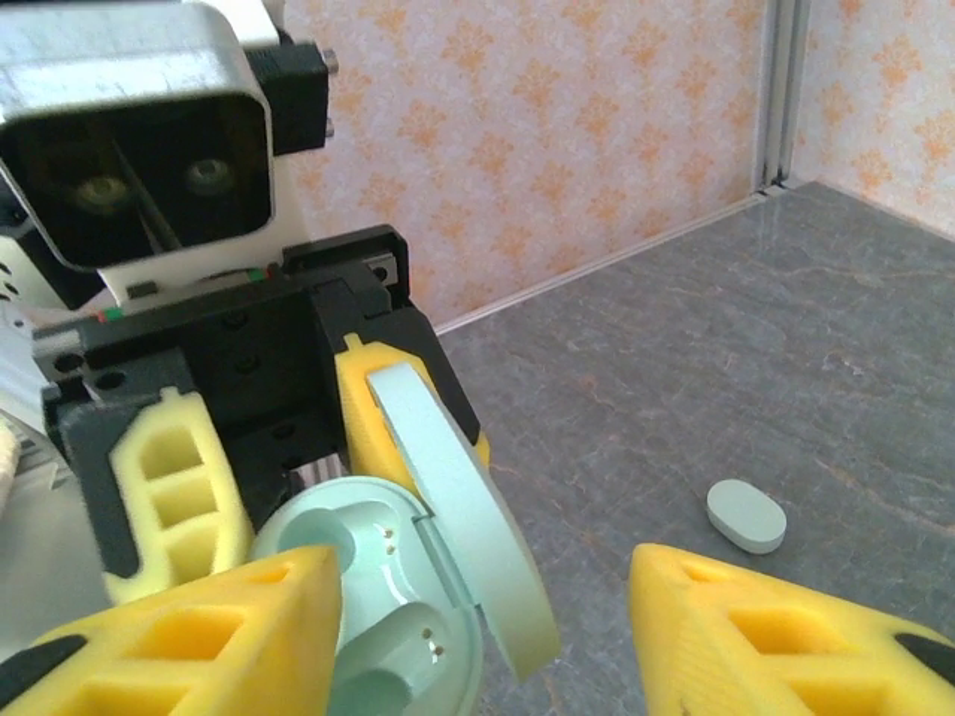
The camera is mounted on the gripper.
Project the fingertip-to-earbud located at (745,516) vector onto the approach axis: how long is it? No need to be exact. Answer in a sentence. Along the gripper's pointing direction, the earbud located at (745,516) lies ahead of the fingertips by 27 centimeters.
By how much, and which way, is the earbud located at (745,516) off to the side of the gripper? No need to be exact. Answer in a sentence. The arm's lateral step to align the jaws with the earbud located at (745,516) is 19 centimeters to the right.
